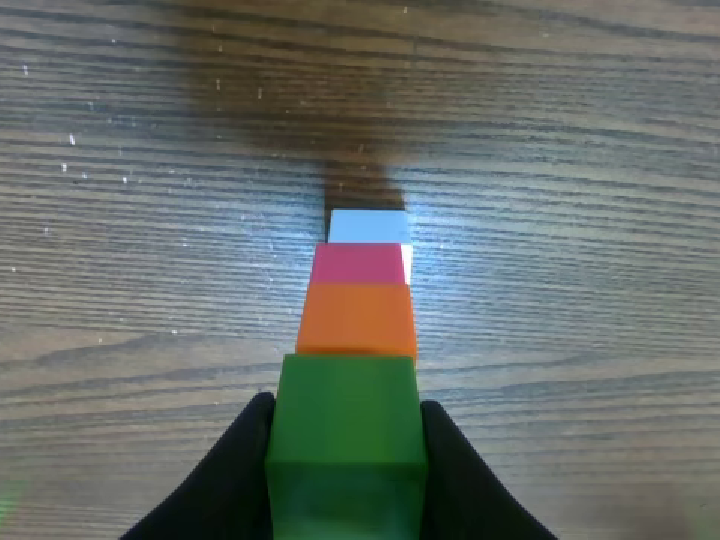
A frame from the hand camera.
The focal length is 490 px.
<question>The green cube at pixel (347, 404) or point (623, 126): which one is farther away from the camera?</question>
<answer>It's point (623, 126).</answer>
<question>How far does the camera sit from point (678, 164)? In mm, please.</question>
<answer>It's roughly 164 mm from the lens.</answer>
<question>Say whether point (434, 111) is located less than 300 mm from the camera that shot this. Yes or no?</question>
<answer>yes</answer>
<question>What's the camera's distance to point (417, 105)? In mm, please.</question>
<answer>Roughly 154 mm.</answer>
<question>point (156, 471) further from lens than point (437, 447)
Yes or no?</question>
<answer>yes</answer>
